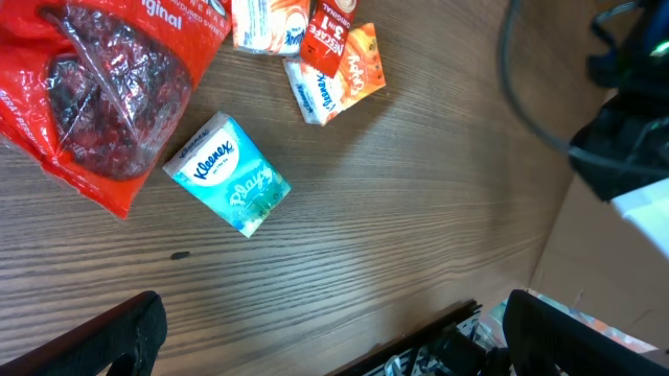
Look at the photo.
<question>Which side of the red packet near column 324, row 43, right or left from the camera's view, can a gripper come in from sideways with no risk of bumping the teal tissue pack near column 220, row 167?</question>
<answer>right</answer>
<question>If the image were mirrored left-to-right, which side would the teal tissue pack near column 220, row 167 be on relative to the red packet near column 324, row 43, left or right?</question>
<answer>right</answer>
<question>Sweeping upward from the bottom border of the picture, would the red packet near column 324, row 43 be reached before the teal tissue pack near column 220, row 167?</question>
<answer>no</answer>
